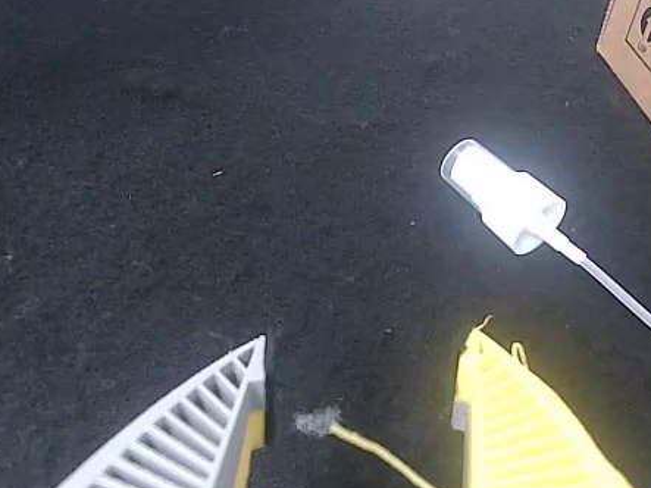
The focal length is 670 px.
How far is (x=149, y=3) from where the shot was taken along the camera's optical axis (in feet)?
1.080

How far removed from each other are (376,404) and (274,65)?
16.5 cm

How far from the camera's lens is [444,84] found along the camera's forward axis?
10.88 inches

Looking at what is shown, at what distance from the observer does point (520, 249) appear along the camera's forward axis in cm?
20.9

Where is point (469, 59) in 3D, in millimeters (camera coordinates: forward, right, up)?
(288, 62, 79)

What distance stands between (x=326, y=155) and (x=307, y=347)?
84mm

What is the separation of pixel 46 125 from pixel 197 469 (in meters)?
0.210

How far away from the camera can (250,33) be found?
1.011 feet

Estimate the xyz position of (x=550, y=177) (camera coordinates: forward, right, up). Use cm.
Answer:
(23.9, 8.1, 2.4)

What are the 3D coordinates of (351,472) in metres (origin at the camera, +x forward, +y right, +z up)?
(0.174, 0.007, -0.060)

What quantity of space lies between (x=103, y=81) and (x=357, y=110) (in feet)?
0.359

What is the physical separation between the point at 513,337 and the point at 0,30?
0.270 meters

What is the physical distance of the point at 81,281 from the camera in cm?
21.5

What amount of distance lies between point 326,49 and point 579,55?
10.9 cm

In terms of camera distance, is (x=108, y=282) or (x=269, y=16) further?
(x=269, y=16)

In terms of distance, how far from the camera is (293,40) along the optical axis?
303 mm

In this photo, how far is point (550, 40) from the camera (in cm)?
29.5

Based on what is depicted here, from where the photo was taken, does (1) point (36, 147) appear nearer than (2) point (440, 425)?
No

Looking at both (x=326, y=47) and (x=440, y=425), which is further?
(x=326, y=47)

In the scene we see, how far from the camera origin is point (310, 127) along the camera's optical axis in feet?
0.860

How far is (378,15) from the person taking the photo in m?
0.314
